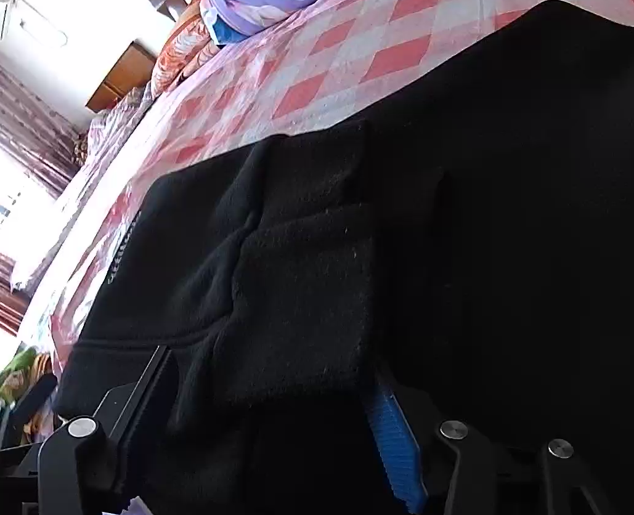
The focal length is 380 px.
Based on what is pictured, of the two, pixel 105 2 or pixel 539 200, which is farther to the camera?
pixel 105 2

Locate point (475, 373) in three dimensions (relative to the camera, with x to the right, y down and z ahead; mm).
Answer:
(59, 42, 126)

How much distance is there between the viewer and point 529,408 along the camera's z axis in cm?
10.6

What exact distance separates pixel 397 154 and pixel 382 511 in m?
0.174

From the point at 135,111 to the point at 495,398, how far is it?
3.003 m

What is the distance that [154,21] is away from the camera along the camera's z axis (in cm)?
206.4

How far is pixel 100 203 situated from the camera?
119.7 centimetres

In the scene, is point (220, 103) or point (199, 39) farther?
point (199, 39)

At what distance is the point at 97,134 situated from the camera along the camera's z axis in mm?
2929

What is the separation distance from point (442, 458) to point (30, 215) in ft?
14.335

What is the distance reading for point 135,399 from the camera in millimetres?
84

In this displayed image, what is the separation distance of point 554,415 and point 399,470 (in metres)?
0.062

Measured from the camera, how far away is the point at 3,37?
7.523 ft

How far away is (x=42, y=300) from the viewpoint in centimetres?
113.2

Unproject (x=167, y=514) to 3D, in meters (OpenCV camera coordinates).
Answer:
(-0.077, 0.142, 0.161)

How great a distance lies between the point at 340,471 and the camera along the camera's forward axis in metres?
0.131

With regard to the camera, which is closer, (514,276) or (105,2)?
(514,276)

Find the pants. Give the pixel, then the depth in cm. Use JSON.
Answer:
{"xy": [511, 222], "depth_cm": 14.7}
